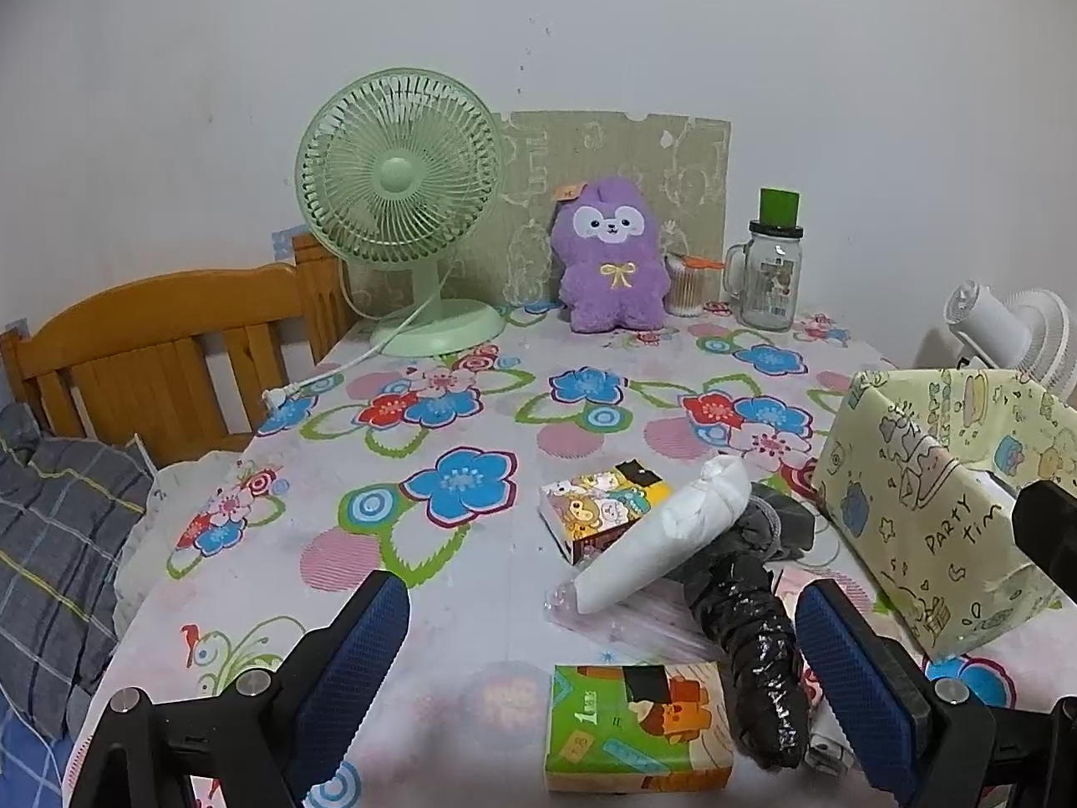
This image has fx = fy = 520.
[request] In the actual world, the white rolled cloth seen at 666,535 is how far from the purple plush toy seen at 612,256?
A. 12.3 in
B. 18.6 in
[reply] B
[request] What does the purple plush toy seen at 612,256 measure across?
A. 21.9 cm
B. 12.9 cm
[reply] B
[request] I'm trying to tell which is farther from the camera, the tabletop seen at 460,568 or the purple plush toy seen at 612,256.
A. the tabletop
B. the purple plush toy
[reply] B
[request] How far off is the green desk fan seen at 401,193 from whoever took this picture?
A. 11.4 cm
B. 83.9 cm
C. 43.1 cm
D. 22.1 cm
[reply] C
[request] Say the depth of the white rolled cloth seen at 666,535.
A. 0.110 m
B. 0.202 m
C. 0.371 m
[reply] B
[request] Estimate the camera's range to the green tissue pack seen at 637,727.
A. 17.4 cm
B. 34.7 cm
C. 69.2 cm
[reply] A
